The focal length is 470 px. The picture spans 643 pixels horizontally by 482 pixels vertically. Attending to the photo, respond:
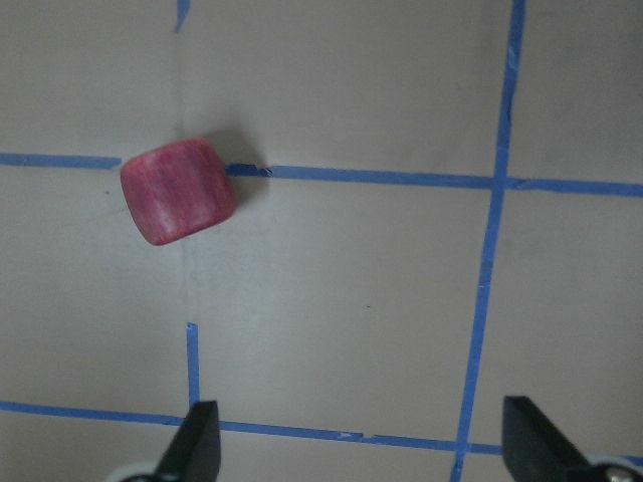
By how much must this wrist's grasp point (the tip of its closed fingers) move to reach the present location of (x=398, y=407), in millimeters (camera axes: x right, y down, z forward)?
(56, 90, 258)

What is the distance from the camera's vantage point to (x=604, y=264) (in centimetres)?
37.0

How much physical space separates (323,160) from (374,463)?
0.936 ft

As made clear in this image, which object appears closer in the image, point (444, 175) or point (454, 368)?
point (444, 175)

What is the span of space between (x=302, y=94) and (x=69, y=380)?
33.8cm

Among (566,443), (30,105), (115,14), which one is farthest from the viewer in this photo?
(30,105)

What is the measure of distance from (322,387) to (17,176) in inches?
12.41

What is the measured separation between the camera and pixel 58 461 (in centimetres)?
46.1

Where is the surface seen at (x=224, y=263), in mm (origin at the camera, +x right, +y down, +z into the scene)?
(-83, 18, 393)

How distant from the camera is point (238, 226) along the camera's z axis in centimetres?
38.3

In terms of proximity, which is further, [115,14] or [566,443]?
[115,14]

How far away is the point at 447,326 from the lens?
394mm

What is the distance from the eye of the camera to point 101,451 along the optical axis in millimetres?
454

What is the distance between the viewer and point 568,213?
0.36 m

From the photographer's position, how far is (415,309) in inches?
15.42

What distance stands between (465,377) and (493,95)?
0.768ft

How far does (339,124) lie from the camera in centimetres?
35.5

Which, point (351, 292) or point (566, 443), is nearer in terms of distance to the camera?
point (566, 443)

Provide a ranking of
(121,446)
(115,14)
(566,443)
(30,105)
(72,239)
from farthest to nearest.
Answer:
1. (121,446)
2. (72,239)
3. (30,105)
4. (115,14)
5. (566,443)

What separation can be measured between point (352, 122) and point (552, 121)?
0.484ft

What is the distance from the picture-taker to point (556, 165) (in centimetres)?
35.2

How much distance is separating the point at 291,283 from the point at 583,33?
285 mm

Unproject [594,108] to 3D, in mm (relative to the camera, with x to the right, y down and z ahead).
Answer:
(198, -98, 340)

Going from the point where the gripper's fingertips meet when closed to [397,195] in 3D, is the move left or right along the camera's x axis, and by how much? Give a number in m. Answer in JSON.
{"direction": "right", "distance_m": 0.046}

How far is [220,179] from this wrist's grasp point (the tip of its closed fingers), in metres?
0.22

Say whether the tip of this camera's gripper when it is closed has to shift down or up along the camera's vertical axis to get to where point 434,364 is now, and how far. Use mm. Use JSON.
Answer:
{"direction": "down", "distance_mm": 47}

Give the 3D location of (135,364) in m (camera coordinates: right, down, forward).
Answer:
(-0.171, 0.111, 0.426)
